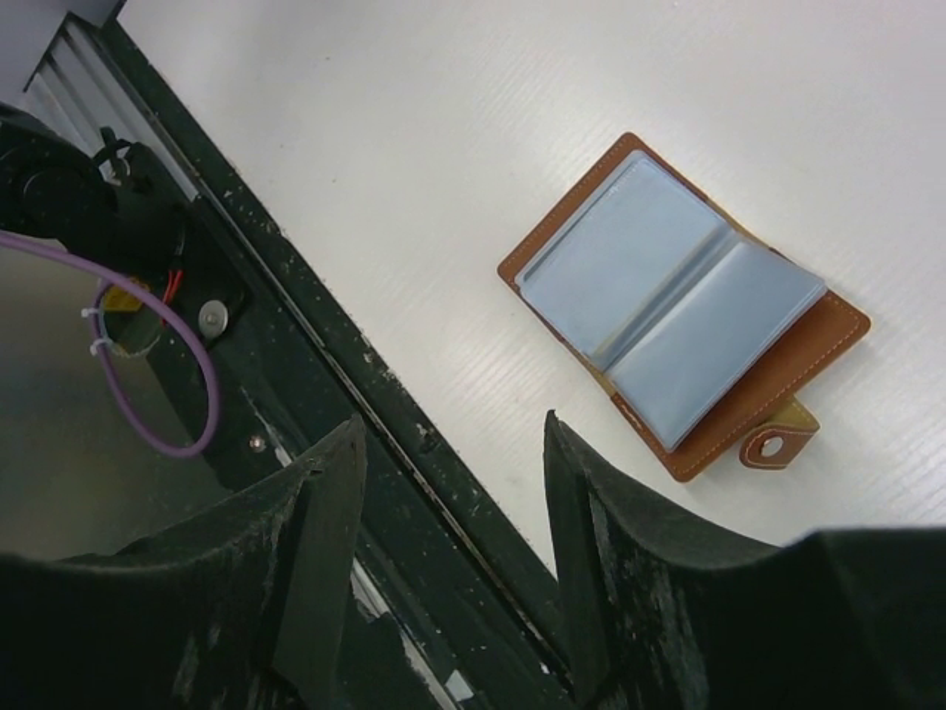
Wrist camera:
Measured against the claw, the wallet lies right.
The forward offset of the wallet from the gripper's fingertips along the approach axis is 0.101 m.
